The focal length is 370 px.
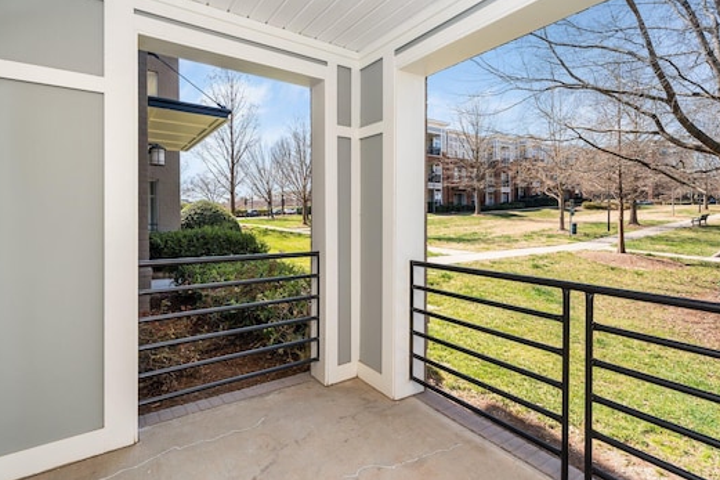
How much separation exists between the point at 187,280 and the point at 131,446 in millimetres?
2902

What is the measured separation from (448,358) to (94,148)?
356 cm

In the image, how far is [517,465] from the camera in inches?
68.9

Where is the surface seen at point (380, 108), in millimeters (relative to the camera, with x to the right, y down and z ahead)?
(148, -893, 2467)

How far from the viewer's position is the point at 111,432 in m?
1.96

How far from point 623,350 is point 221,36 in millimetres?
3886

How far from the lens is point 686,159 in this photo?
8.37 feet

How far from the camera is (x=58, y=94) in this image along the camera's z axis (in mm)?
1787

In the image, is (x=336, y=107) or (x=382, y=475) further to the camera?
(x=336, y=107)

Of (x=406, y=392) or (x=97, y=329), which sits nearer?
(x=97, y=329)

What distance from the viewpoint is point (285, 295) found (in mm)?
3326

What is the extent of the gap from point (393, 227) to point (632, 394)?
2.30 m

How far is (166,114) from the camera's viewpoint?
4.40 meters

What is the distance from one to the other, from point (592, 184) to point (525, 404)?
2126 mm

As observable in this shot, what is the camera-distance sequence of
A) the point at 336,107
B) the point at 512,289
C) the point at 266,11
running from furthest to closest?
the point at 512,289 > the point at 336,107 > the point at 266,11

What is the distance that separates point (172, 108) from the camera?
4137 mm

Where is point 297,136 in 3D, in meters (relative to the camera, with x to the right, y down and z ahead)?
(-0.98, -1.68, 5.95)

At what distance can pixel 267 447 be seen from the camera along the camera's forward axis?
1.97 meters

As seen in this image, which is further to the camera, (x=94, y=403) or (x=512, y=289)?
(x=512, y=289)

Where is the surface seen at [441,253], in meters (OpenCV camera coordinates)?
(0.76, 0.12, 3.35)

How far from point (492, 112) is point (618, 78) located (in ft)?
3.44

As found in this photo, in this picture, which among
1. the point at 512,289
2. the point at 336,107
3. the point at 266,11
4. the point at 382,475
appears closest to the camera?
the point at 382,475

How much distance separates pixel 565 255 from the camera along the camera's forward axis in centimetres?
331
